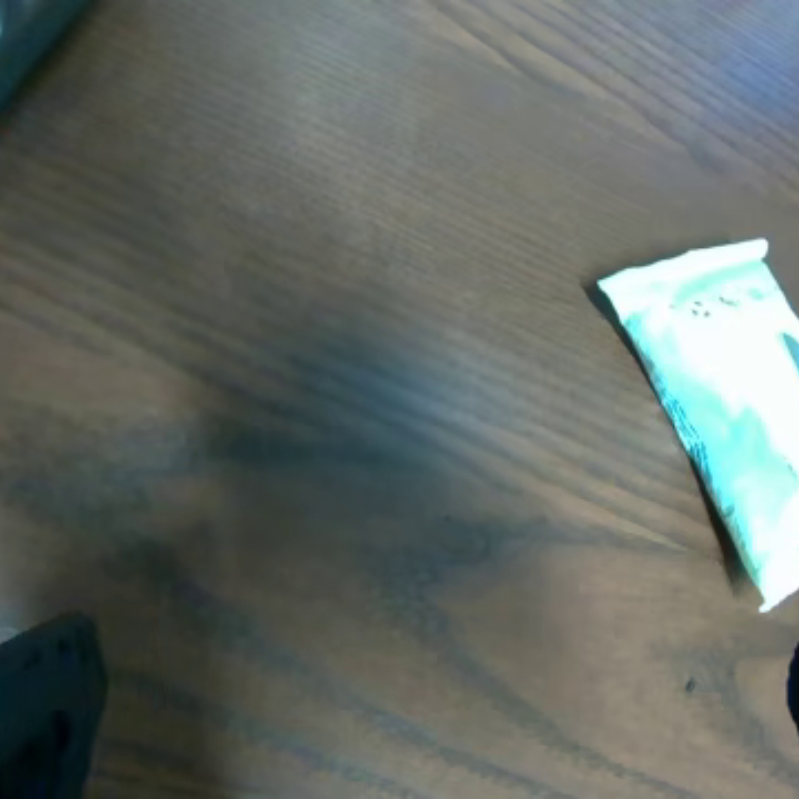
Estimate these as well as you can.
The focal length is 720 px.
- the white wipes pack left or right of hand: right
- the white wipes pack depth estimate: 9.7 inches
